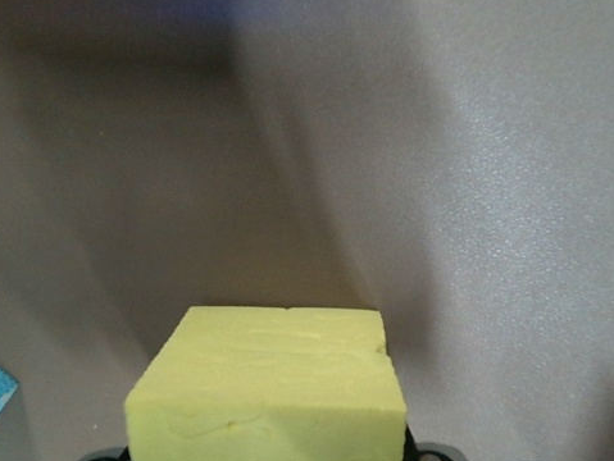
[INFO] the yellow foam cube @ column 273, row 414 z distance from camera: 10.5 cm
[INFO] measured depth of the surface at column 391, row 48: 14.1 cm
[INFO] depth reading for the surface at column 145, row 274: 16.6 cm
[INFO] nearer the camera, the surface at column 66, row 452 or the surface at column 499, row 153: The surface at column 499, row 153
